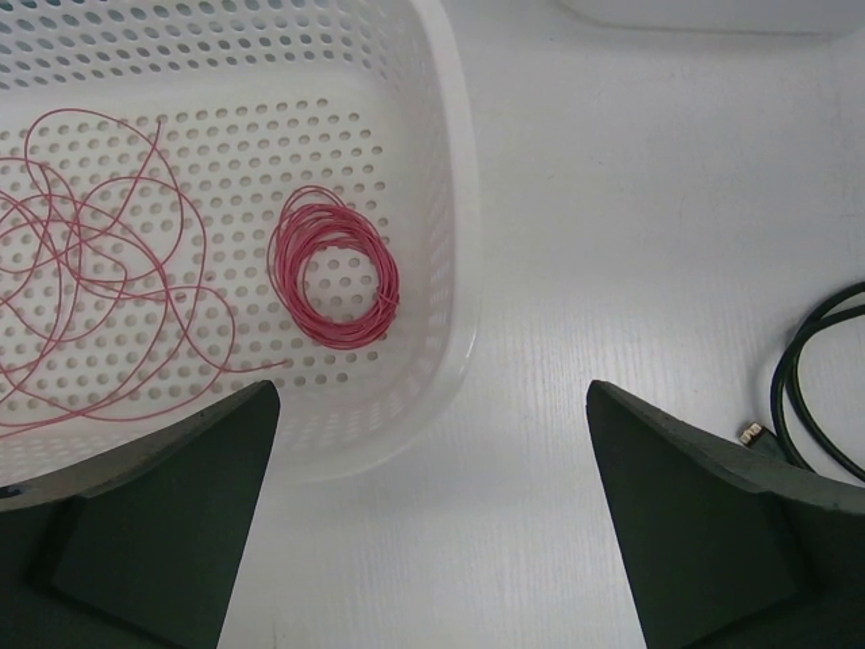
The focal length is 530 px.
Input: Could you tell me the width of the tight pink coil @ 311,229?
Output: 64 millimetres
Input: Report the depth value at the white perforated basket.
Output: 308 millimetres
Input: From the image, estimate how long the tight pink coil @ 311,229 really is.
Output: 93 millimetres
